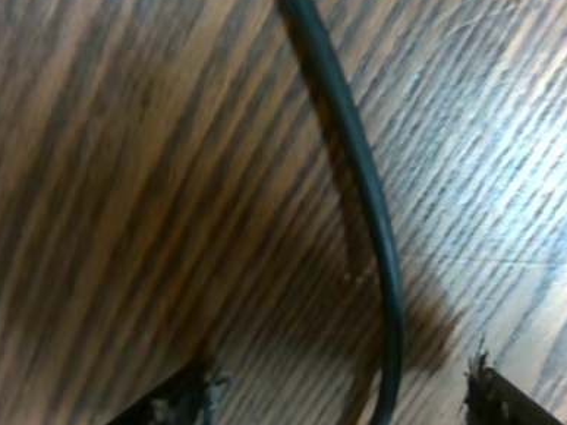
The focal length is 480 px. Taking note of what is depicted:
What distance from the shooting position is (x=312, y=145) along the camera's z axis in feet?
0.26

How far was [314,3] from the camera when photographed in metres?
0.07

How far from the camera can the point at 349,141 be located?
0.08 metres

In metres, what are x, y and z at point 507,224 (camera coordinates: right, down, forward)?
(0.043, 0.002, 0.086)

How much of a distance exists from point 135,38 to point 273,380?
6.7 cm

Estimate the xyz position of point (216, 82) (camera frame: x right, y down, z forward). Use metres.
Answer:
(-0.010, -0.020, 0.075)

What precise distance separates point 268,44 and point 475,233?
0.05 metres

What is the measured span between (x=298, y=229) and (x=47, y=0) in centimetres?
5.0

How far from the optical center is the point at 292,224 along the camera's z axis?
0.08 m

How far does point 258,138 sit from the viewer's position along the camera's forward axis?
0.08 meters

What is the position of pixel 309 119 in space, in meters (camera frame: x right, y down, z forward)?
(0.004, -0.015, 0.077)

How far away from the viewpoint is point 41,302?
0.09 meters

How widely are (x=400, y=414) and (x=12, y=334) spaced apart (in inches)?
3.08

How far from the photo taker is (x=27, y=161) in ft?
0.26

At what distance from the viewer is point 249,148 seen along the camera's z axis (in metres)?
0.08

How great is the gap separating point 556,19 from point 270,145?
5.1cm

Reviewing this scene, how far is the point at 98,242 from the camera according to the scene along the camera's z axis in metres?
0.09
